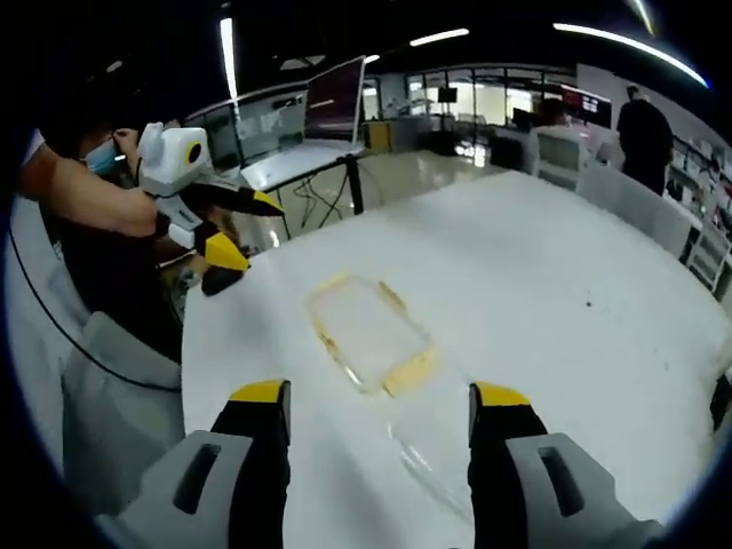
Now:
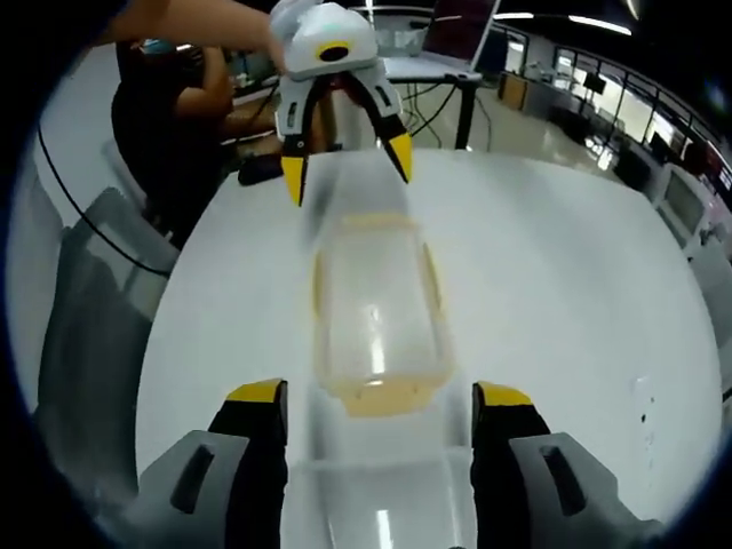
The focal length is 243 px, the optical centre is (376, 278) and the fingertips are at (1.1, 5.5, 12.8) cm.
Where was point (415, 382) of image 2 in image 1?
[421, 354]
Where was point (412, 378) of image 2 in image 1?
[418, 355]
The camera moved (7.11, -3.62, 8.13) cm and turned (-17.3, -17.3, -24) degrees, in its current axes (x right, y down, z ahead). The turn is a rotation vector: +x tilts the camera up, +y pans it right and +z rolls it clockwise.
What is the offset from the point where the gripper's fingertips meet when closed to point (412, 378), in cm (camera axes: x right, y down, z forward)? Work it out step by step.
In image 1: (418, 355)
Lens distortion: small
Corrected for the turn = (418, 355) rotated by (17.3, 17.3, 24) degrees = (471, 310)
Shift in y = 310 - 378 = -68 px
Pixels from centre = 310 - 278 = 32 px
Depth = (focal length * move down - pixels from centre * move ahead) / shift = (243 * (-3.62) - 32 * 8.13) / (-68) = (-879.66 - 260.16) / (-68) = -1139.82 / (-68) = 16.8 cm
Right of the camera ~ 2.7 cm
Down from the camera ~ 7.4 cm
Offset = (right, down, depth) - fingertips = (2.7, 7.4, 16.8) - (1.1, 5.5, 12.8) = (1.6, 1.9, 4.0) cm
Is that point where the fingertips would close? no
